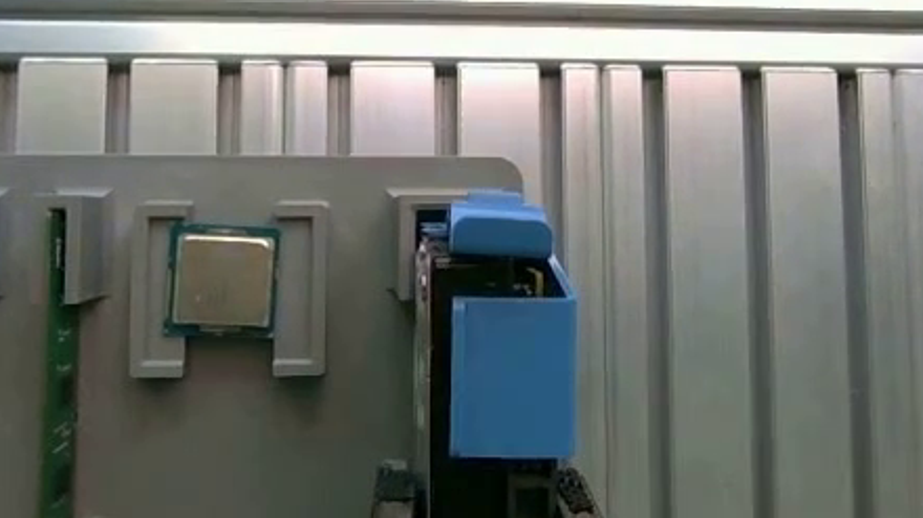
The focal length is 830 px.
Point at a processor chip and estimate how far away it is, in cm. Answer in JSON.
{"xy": [221, 267], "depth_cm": 27.7}
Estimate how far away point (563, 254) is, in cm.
30.9
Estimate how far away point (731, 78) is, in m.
0.320
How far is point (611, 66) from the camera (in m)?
0.316
